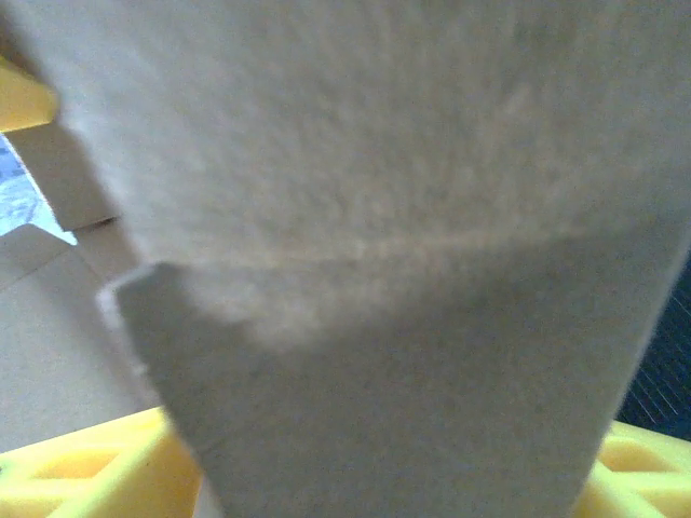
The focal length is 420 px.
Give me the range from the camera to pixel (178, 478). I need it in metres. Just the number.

0.079

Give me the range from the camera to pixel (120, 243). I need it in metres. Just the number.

0.220

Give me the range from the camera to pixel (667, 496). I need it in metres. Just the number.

0.059

